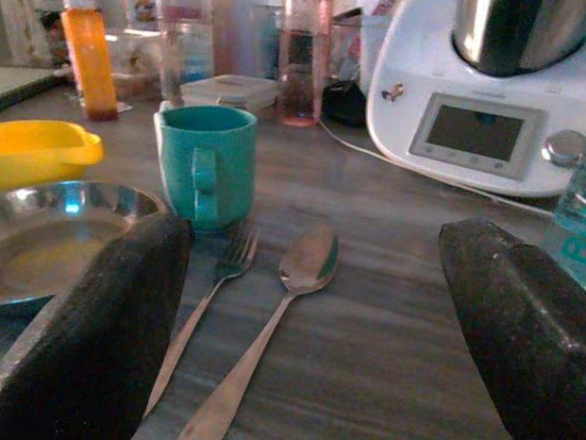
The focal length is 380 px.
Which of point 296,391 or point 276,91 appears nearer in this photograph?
point 296,391

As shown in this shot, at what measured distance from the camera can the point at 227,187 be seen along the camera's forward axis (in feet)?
0.930

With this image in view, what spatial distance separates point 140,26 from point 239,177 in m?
0.641

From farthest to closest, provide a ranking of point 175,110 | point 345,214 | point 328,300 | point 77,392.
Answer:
point 345,214
point 175,110
point 328,300
point 77,392

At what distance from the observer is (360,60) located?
62.5 centimetres

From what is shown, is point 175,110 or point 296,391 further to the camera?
point 175,110

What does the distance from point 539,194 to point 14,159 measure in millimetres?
469

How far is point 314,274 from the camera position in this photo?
27.0cm

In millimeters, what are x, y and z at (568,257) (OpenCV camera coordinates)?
(194, 26, 269)

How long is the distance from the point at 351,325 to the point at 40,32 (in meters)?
1.097

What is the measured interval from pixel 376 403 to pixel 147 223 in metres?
0.160

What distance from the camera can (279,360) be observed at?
21.3 centimetres

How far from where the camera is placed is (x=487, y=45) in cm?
41.3

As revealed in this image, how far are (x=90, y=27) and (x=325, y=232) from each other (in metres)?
0.459

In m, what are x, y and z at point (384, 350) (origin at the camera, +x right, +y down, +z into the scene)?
(0.053, 0.076, 0.224)

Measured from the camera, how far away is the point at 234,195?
0.293 m

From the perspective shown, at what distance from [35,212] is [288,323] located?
224mm

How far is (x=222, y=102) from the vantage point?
0.516 metres

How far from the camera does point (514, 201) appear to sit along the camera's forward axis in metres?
0.406

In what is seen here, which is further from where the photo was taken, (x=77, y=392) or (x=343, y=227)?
(x=343, y=227)

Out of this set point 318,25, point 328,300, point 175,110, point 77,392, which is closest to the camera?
point 77,392

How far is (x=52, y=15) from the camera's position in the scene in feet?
2.608

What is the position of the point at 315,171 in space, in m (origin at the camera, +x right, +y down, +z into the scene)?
(0.026, -0.058, 0.452)
